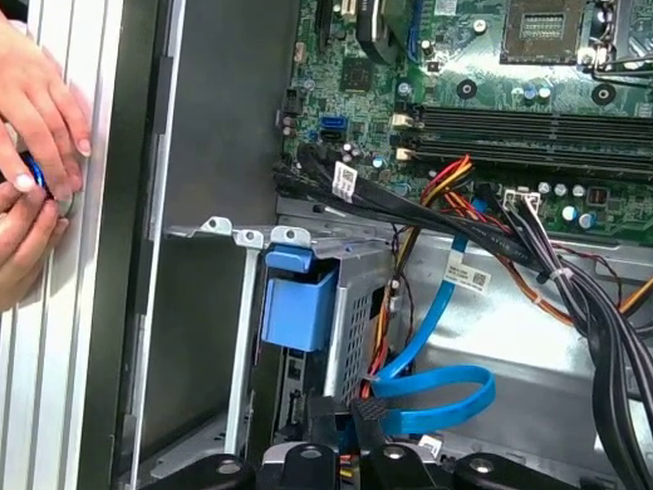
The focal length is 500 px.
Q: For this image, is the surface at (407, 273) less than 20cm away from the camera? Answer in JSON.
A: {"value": false}
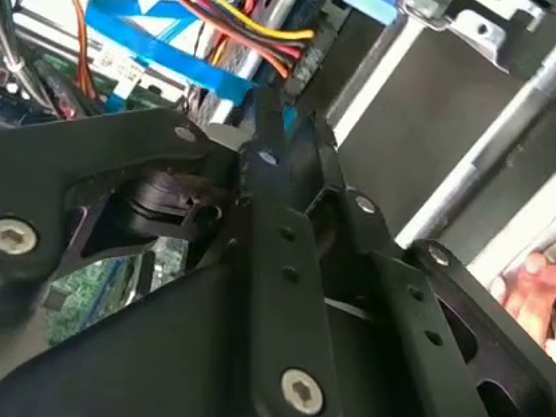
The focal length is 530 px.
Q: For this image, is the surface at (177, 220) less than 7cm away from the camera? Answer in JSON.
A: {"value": false}
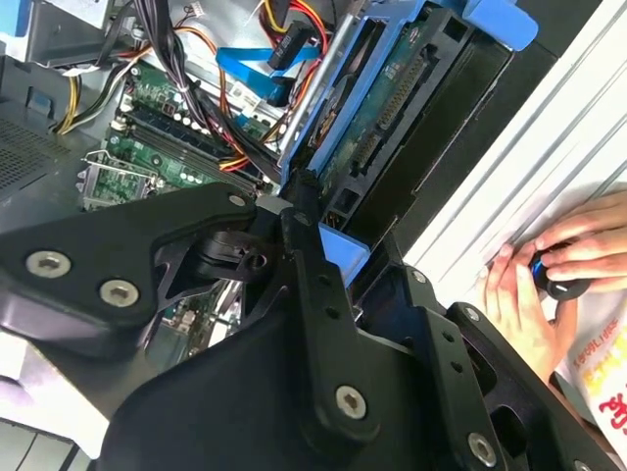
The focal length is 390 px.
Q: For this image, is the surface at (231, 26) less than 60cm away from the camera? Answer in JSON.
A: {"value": true}
